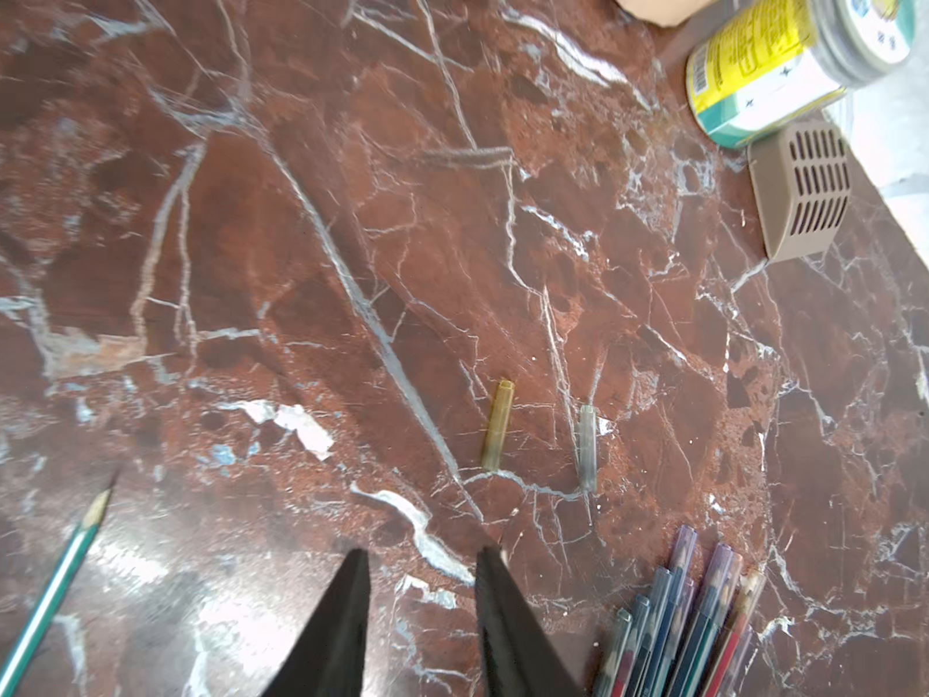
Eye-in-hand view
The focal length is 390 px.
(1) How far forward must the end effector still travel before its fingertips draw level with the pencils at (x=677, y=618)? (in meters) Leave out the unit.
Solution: 0.089
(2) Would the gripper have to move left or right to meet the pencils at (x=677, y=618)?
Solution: right
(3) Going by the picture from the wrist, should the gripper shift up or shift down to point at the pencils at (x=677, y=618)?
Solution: down
